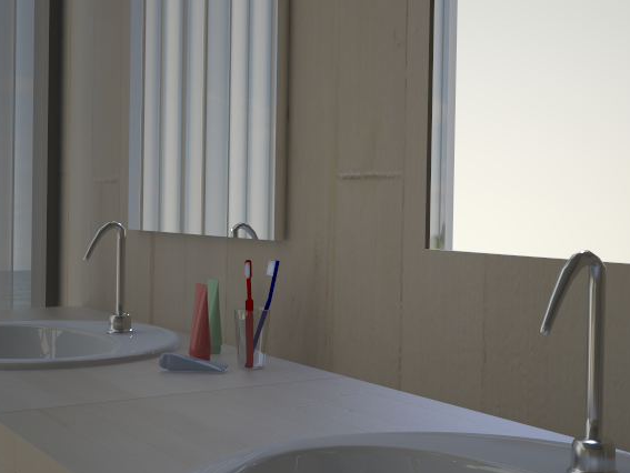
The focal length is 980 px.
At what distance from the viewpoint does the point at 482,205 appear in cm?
127

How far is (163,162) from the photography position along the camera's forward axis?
207cm

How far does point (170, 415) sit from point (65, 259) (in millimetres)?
1509

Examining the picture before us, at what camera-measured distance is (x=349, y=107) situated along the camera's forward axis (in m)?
1.53

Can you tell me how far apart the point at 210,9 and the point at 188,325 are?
2.07ft

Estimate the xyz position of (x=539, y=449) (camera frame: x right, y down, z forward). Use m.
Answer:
(0.24, 0.22, 1.02)

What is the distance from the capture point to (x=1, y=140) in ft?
8.31

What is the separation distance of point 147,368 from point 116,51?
101cm

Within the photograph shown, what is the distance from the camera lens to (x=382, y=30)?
1.45 m

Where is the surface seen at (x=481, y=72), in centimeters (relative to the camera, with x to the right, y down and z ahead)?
(22, -21, 127)

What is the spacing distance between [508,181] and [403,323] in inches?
11.4

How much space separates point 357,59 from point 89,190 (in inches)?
47.0

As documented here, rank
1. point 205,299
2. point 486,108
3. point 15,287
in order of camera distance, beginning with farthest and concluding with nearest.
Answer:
1. point 15,287
2. point 205,299
3. point 486,108

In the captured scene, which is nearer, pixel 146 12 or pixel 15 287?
pixel 146 12

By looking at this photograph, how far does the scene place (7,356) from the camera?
6.70 ft

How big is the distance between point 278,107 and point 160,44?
1.69 feet

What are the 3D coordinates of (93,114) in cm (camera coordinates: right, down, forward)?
(-54, -30, 249)

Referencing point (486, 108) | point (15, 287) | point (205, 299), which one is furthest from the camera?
point (15, 287)

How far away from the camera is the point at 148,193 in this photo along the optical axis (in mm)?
2137

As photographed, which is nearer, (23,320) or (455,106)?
(455,106)

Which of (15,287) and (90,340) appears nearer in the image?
(90,340)

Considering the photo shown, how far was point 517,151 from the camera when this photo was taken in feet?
3.99

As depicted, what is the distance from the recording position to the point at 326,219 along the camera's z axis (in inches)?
62.3
